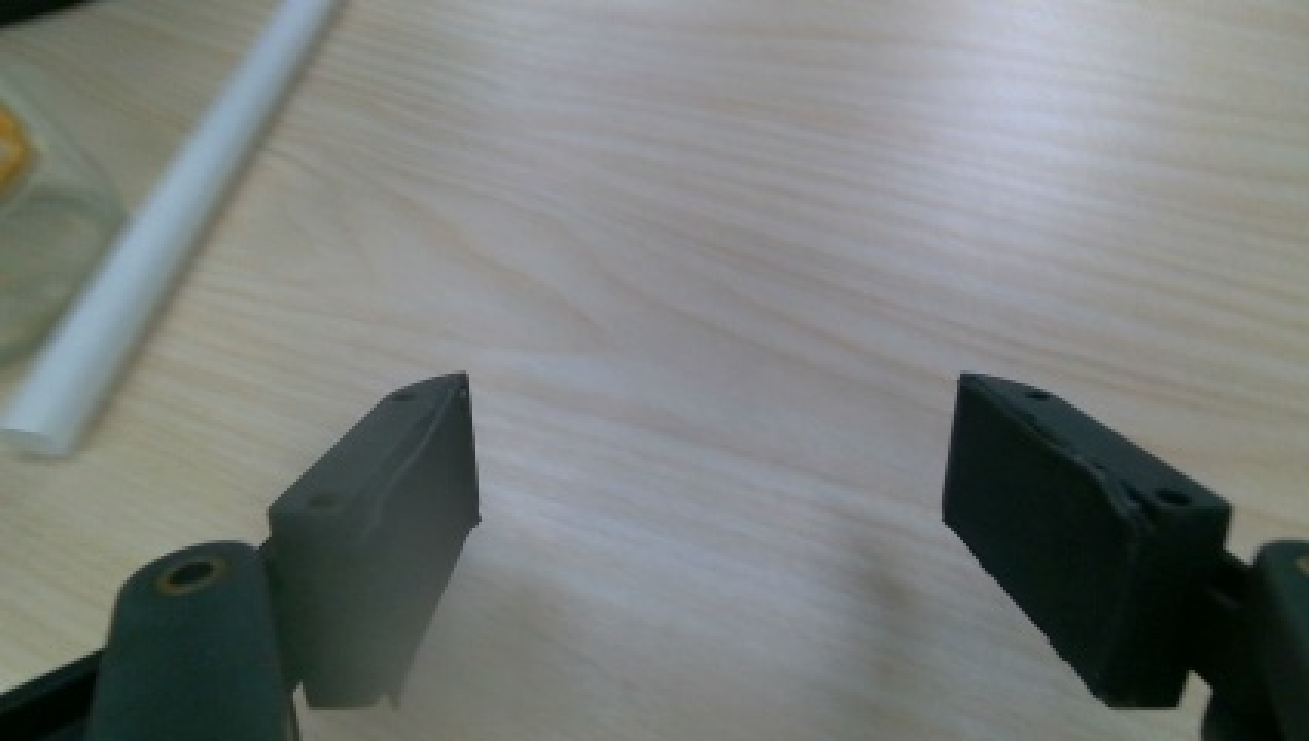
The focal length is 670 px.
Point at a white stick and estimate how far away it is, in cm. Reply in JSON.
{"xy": [75, 375], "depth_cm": 13.6}
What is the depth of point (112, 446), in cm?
13.4
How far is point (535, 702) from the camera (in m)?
0.111
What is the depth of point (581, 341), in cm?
14.7
